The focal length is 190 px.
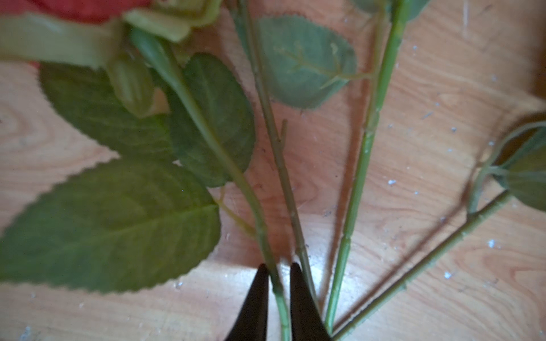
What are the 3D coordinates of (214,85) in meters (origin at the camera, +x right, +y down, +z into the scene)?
(-0.025, -0.030, 0.077)

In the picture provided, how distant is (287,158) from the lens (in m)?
0.091

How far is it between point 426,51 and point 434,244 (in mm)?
92

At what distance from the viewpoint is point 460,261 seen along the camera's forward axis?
107mm

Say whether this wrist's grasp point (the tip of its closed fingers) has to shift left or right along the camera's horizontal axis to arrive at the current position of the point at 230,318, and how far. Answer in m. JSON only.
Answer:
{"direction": "left", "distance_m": 0.026}

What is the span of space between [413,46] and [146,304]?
17.7cm

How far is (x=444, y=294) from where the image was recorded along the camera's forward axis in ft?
0.362

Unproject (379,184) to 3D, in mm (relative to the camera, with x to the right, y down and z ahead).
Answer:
(51, 9, 96)

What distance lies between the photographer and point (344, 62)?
3.29 inches

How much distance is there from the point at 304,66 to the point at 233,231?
8.0 cm

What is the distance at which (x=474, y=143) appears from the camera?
0.095 metres

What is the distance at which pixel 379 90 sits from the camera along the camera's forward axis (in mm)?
87

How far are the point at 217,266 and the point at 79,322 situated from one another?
7.9cm

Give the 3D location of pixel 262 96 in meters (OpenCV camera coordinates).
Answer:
(-0.007, -0.028, 0.085)

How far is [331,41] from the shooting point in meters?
0.081

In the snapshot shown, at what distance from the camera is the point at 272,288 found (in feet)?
0.332

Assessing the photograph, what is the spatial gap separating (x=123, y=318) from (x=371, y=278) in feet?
0.446

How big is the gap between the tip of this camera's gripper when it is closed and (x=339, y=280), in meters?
0.037

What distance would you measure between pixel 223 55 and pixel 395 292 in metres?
0.145

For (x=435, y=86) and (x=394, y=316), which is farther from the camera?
(x=394, y=316)

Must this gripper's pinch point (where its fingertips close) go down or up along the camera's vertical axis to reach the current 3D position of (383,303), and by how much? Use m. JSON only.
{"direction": "down", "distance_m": 0.023}

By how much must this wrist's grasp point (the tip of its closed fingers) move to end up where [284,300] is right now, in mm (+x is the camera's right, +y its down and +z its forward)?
(4, 18, 8)

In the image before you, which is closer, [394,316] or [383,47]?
[383,47]

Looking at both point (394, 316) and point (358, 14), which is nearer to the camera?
point (358, 14)

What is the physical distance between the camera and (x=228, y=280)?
102 mm
